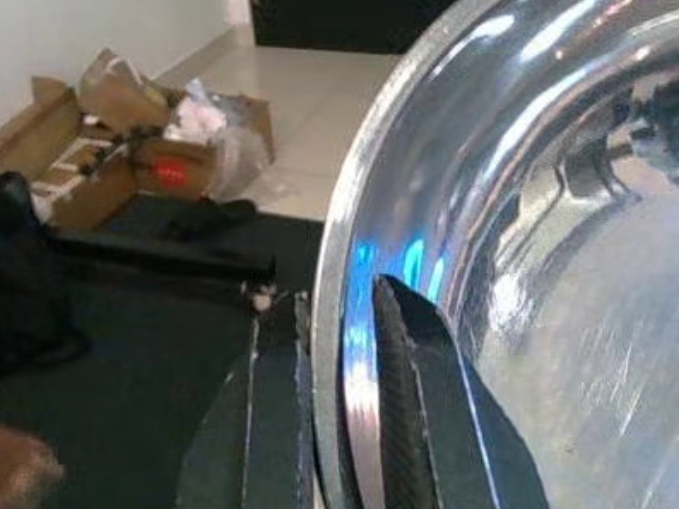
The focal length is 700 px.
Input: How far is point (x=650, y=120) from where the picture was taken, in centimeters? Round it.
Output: 14 centimeters
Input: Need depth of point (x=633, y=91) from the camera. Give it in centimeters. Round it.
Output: 14 centimeters
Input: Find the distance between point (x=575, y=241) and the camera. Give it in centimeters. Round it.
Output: 14 centimeters
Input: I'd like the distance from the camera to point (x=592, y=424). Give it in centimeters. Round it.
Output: 13 centimeters
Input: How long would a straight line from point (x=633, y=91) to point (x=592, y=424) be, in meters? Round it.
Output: 0.06 meters
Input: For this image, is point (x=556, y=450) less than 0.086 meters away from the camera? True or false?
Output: false
